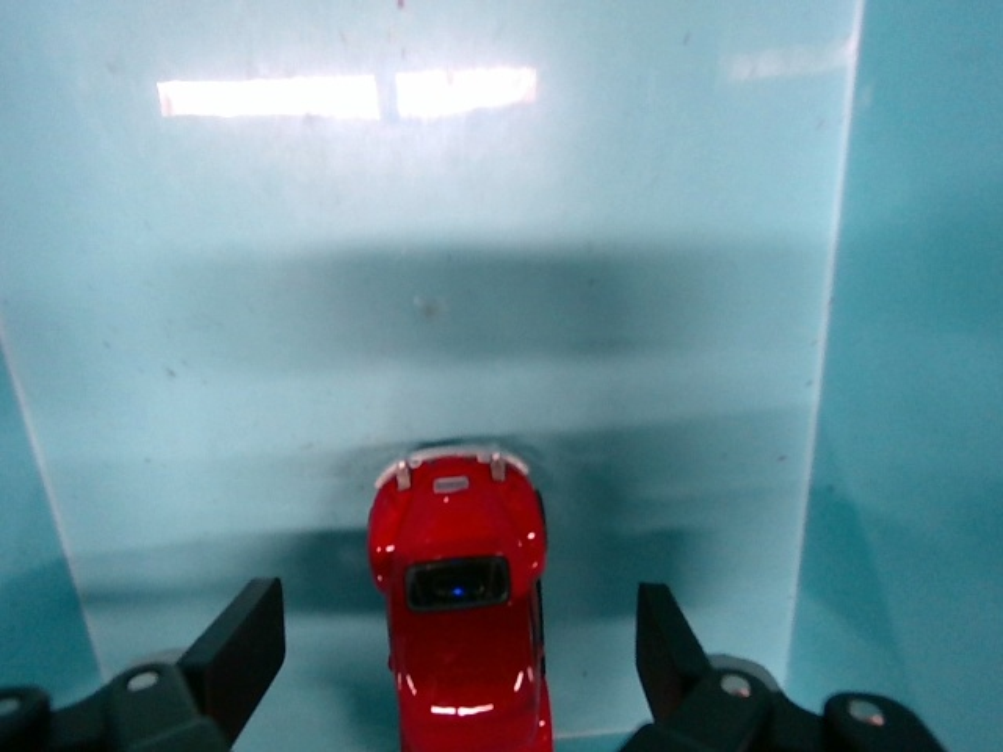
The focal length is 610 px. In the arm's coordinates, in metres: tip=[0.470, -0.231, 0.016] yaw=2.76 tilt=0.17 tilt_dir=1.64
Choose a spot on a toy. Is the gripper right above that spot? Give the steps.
Toy: pixel (459, 610)
Going straight down, the gripper lands at: (465, 599)
Error right in the image ≈ -0.001 m
Error up in the image ≈ 0.009 m
Image right, in the arm's axes = (cos(yaw), sin(yaw)) = (cos(2.76), sin(2.76)) = (-0.928, 0.372)
Image up, in the arm's axes = (-sin(yaw), cos(yaw)) = (-0.372, -0.928)
Move = error right * image right + error up * image up = -0.001 * (-0.928, 0.372) + 0.009 * (-0.372, -0.928) = (-0.002, -0.009) m
Goal = tip + move = (0.470, -0.231) + (-0.002, -0.009) = (0.468, -0.240) m
Length of the move = sqrt((-0.002)^2 + (-0.009)^2) = 0.009 m
Lined up (within 0.02 m)? 0.009 < 0.02, so yes
